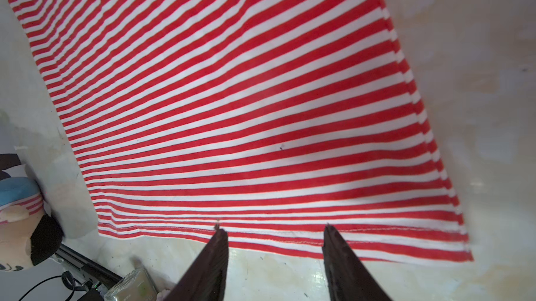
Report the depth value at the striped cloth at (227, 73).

5.2in

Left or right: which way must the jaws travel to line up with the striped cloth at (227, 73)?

left

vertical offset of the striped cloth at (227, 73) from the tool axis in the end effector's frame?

up by 2.2in

